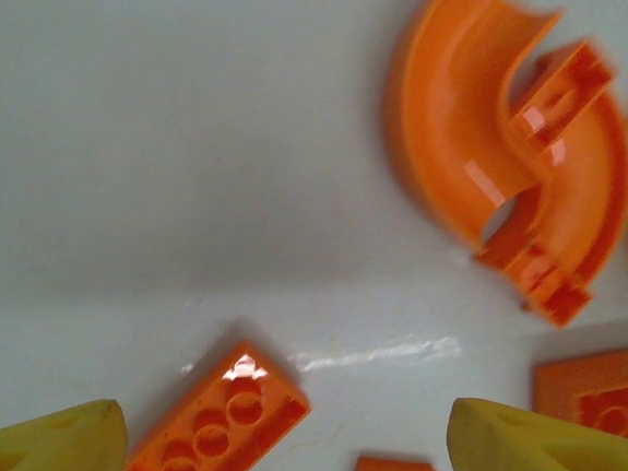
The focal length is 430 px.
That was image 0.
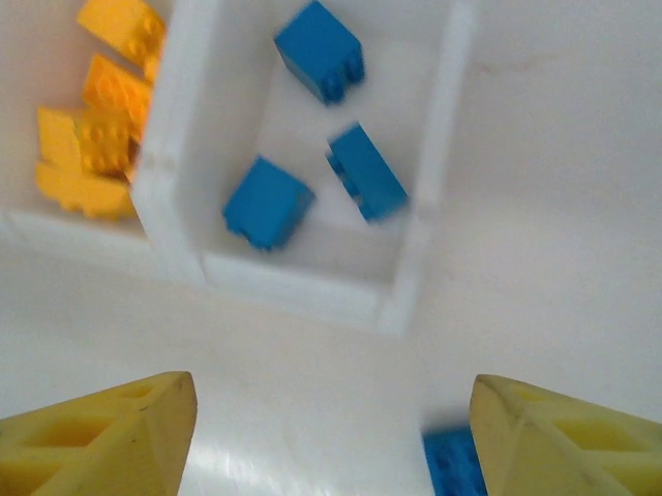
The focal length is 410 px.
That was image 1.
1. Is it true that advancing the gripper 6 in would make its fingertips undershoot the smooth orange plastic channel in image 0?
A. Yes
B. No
B
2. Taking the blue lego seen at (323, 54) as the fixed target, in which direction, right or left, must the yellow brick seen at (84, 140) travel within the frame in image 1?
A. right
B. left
A
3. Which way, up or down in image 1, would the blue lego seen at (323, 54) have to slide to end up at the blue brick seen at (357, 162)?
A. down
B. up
A
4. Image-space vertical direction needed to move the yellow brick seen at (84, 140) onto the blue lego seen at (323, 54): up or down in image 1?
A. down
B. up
B
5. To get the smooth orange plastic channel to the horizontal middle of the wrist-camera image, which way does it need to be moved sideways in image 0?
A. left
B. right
A
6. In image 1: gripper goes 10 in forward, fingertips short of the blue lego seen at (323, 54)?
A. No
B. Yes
A
